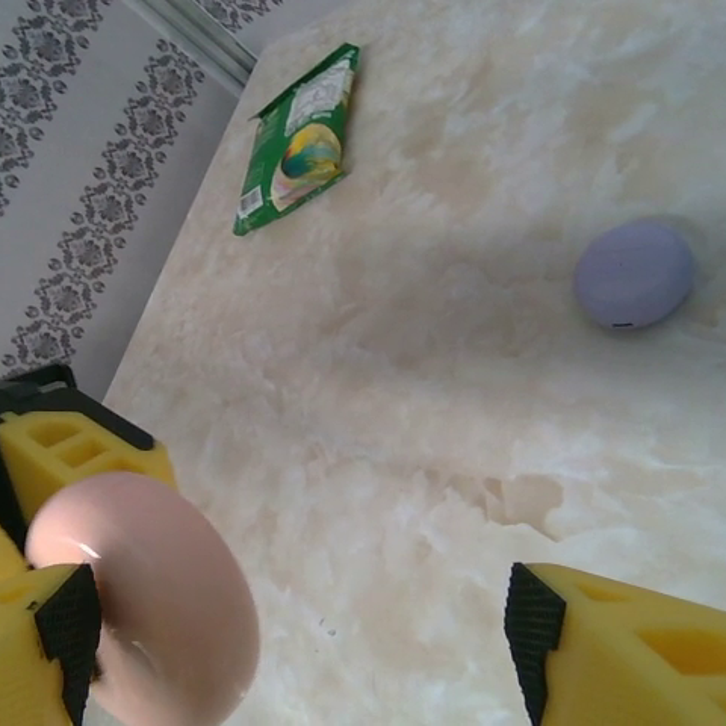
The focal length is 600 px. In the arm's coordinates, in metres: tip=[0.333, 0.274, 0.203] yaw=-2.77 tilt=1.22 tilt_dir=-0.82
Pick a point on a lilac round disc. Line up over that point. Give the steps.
Lilac round disc: pixel (636, 273)
Spot straight below the gripper: (696, 692)
Gap right in the picture: about 0.039 m, ignoring height (the point only appears left of the landing spot because of the viewpoint)
Gap up in the picture: about 0.154 m
Picture right, in the arm's axes = (cos(yaw), sin(yaw)) = (cos(-2.77), sin(-2.77)) = (-0.932, -0.363)
Picture up, in the arm's axes = (-sin(yaw), cos(yaw)) = (0.363, -0.932)
Move = gap right * picture right + gap up * picture up = 0.039 * (-0.932, -0.363) + 0.154 * (0.363, -0.932) = (0.020, -0.158) m
New position = tip + move = (0.333, 0.274) + (0.020, -0.158) = (0.353, 0.116) m
Length of the move = sqrt(0.020^2 + (-0.158)^2) = 0.159 m
Lined up to begin with (within 0.02 m)? 0.159 >= 0.02, so no
